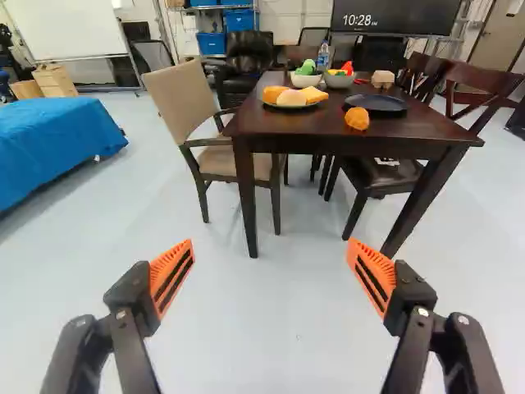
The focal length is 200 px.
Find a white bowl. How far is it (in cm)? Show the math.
Position in the image: (299, 81)
Endpoints: (291, 79), (320, 81)
Size in the image = √((320 - 291)² + (81 - 79)²) = 29 px
True size ≈ 14.3 cm
Depth = focal length × true size / size in the image = 200 × 14.3 / 29 = 98.6 cm
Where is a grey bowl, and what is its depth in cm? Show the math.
Position in the image: (334, 81)
Endpoints: (324, 79), (352, 83)
Size in the image = √((352 - 324)² + (83 - 79)²) = 28 px
True size ≈ 14.1 cm
Depth = focal length × true size / size in the image = 200 × 14.1 / 28 = 100.7 cm
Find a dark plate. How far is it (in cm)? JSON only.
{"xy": [387, 103], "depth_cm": 83.0}
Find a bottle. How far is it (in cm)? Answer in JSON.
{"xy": [323, 57], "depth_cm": 98.6}
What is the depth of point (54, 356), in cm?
8.3
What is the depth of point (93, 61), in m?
3.897
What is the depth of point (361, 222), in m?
1.290
